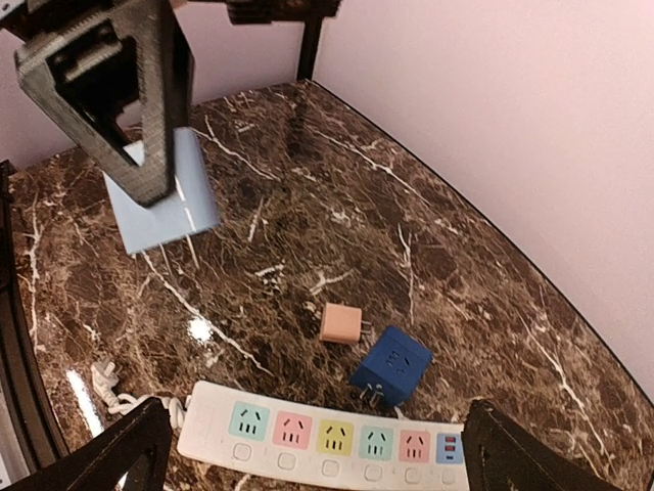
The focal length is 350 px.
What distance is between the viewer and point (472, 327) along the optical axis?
442mm

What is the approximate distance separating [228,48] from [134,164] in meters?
0.691

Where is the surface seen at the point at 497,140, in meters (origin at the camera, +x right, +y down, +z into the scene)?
(0.313, -0.184, 0.537)

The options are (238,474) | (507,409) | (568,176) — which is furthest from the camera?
(568,176)

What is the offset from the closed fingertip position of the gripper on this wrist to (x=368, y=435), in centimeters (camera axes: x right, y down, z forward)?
(5.0, 13.4, 21.5)

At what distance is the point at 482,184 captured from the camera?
23.48 inches

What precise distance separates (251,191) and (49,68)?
1.426ft

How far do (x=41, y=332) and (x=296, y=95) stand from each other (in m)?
0.670

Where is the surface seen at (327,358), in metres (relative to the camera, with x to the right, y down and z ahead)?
(0.012, 0.128, 0.385)

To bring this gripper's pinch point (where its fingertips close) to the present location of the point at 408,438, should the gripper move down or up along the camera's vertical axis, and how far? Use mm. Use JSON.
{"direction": "down", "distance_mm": 143}

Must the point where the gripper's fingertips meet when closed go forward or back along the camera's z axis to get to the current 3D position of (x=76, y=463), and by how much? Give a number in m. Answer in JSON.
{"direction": "back", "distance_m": 0.040}

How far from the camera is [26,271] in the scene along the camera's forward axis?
366mm

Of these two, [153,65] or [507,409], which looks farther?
[507,409]

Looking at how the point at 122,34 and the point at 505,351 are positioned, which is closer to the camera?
the point at 122,34

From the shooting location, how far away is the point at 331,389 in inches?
14.29

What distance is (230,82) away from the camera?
2.409ft

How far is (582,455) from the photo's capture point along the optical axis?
333mm

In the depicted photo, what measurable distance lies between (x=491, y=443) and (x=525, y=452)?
1.6 cm

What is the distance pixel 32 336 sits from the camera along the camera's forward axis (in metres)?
0.319

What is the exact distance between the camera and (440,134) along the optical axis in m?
0.626

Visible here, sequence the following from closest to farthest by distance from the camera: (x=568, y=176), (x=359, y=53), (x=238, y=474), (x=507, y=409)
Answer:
1. (x=238, y=474)
2. (x=507, y=409)
3. (x=568, y=176)
4. (x=359, y=53)

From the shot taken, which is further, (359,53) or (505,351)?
(359,53)

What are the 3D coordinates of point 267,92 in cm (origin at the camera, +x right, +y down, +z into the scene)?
(-11.2, -34.2, 72.6)

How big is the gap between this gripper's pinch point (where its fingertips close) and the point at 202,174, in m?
0.101

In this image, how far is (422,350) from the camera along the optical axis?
34.4 cm

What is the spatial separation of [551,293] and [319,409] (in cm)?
45.1

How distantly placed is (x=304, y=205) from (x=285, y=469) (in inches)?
14.38
